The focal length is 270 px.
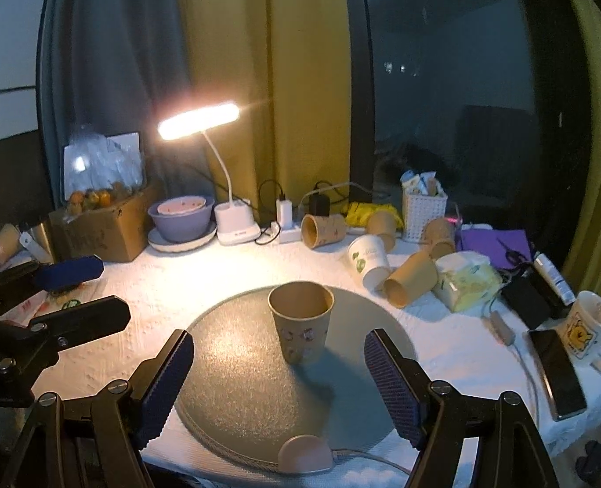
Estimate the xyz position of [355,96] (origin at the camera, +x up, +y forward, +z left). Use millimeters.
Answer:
(376, 610, -144)

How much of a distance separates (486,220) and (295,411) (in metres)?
1.050

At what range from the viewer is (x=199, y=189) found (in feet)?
2.196

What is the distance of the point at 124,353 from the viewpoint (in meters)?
0.301

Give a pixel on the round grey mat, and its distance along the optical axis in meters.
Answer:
(239,393), 0.266 meters

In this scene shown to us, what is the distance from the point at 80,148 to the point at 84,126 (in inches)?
3.76

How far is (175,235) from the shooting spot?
583mm

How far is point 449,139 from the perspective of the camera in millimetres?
734

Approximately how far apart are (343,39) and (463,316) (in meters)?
0.595

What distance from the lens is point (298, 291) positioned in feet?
1.069

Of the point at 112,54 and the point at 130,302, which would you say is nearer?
the point at 130,302

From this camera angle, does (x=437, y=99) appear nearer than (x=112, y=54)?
No

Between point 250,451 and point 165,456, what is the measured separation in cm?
9.0

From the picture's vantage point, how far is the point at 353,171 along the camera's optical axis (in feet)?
2.257

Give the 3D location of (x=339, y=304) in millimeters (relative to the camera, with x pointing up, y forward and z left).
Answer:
(-95, 415, -62)

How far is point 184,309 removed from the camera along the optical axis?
15.93 inches

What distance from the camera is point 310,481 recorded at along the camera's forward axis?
0.576ft

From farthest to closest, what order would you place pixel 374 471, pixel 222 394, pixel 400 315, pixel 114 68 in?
pixel 114 68
pixel 400 315
pixel 222 394
pixel 374 471
